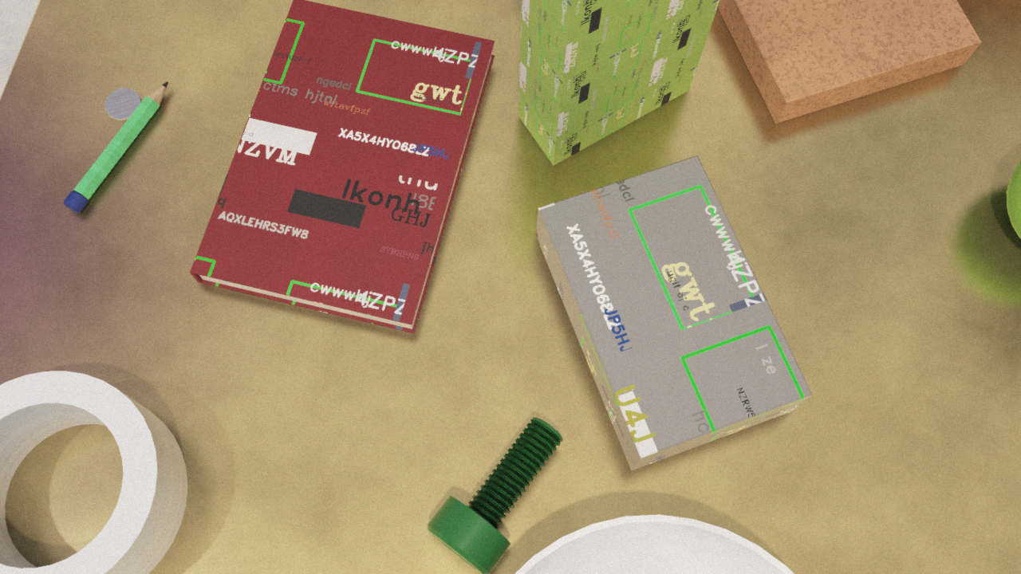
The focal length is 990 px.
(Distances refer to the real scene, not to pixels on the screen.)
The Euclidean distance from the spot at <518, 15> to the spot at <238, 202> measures 20.4 cm.
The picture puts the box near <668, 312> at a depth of 50.0 cm.
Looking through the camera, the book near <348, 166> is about 55.1 cm away.
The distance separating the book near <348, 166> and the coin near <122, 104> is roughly 14.5 cm.
